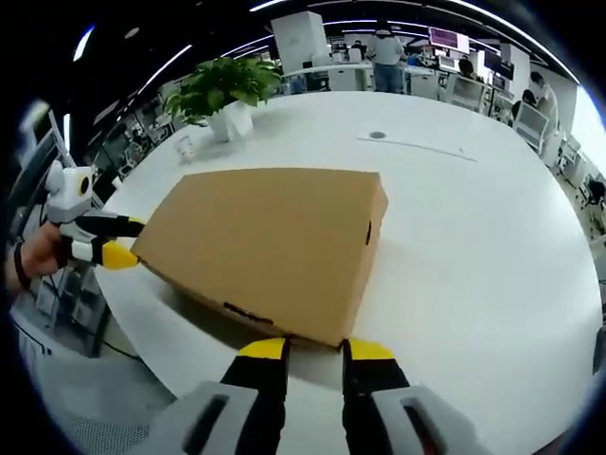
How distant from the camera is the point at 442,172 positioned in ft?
0.969

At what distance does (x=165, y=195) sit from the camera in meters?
0.450

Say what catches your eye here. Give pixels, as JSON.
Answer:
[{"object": "flat cable port strip", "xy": [414, 145]}]

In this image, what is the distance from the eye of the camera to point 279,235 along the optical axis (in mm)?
149

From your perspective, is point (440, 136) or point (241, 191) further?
point (440, 136)

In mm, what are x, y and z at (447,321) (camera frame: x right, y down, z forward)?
(141, 80, 163)

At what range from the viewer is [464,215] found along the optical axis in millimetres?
234

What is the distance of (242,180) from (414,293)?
22.3cm

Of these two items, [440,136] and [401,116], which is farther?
[401,116]

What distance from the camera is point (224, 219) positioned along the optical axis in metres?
0.173

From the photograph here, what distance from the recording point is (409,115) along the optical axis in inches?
19.04

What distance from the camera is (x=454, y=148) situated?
34.4 cm

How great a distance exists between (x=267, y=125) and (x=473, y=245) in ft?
2.185

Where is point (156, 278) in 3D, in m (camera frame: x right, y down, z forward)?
(-0.277, 0.058, 0.271)

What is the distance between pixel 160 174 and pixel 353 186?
0.799m

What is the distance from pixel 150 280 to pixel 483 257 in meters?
0.531

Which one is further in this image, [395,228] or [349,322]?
[395,228]

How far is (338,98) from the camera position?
27.07 inches
